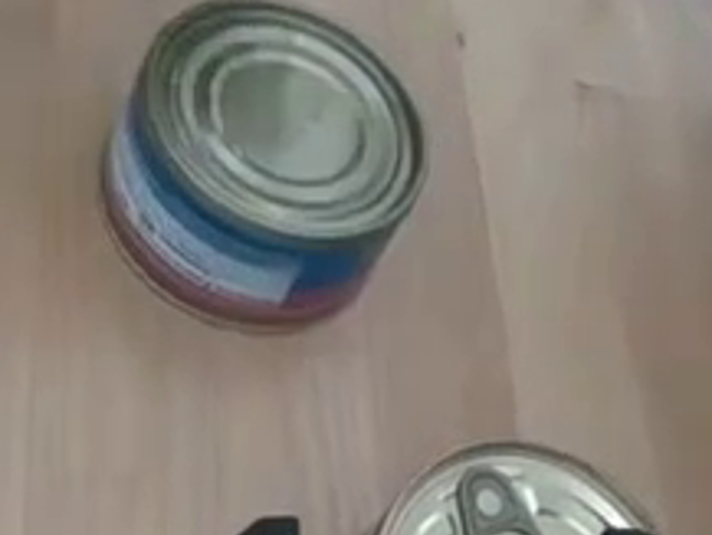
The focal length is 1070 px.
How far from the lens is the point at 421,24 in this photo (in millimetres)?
390

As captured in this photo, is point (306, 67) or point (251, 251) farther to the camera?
point (306, 67)

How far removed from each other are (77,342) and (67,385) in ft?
0.04

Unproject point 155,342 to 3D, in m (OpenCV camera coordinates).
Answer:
(-0.053, 0.020, 0.282)

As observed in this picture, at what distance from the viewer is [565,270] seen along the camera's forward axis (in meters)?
0.36

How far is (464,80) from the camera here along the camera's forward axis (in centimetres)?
38.5

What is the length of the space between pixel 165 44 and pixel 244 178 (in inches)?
1.66

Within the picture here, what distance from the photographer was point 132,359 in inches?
10.88

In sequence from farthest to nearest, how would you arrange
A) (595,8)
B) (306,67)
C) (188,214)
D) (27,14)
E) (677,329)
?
(595,8) → (677,329) → (27,14) → (306,67) → (188,214)

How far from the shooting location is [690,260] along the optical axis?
1.262 feet

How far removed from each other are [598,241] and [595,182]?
0.03m

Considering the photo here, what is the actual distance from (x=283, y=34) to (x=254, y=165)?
1.79 inches

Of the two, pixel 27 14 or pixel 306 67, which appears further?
pixel 27 14

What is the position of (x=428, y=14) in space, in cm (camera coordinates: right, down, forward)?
(2.6, -9.0, 39.5)

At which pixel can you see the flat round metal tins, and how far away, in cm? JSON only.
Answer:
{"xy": [260, 155], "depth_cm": 27.2}

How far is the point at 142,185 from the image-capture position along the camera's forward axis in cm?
27.4

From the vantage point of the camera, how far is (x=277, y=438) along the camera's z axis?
281 millimetres

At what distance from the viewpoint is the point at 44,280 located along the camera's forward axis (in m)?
0.28
